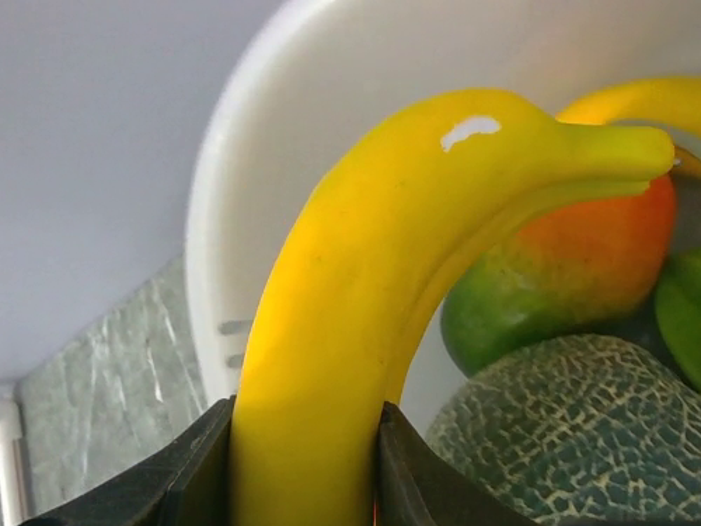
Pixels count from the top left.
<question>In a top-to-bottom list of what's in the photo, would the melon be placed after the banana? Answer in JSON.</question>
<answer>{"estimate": "yes"}</answer>
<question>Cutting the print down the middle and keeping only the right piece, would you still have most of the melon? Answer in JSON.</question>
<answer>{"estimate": "yes"}</answer>
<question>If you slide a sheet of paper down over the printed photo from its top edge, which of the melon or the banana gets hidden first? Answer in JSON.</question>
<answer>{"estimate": "the banana"}</answer>
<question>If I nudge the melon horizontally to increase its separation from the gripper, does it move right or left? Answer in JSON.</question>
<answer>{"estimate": "right"}</answer>
